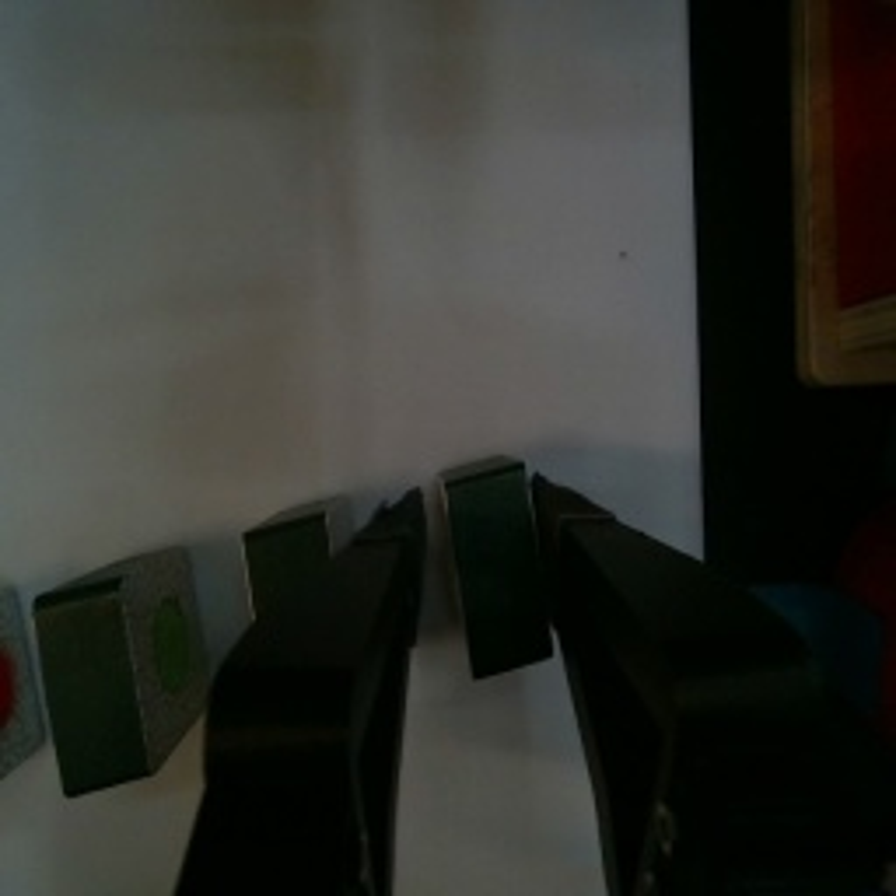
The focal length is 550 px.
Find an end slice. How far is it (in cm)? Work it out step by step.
Pixel: (488, 596)
Endpoints: (455, 573), (538, 560)
Apparent span = sqrt((538 - 455)**2 + (573 - 560)**2) = 84 px
Real span ~ 1.9 cm
Depth = focal length * real span / apparent span = 550 * 1.9 / 84 = 12.4 cm
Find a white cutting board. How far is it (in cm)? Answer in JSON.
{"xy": [351, 211], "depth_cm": 16.3}
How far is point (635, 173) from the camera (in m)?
0.166
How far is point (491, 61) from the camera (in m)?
0.164
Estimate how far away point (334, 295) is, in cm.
16.4
